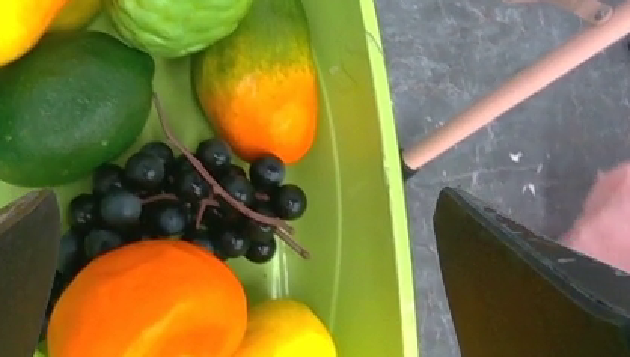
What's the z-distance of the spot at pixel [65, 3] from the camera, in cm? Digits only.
26.1

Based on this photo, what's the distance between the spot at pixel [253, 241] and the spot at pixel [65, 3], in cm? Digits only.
14.5

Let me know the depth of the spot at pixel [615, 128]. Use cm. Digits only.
52.0

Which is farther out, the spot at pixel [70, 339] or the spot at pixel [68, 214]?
spot at pixel [68, 214]

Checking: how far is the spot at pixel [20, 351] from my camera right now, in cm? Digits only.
12.3

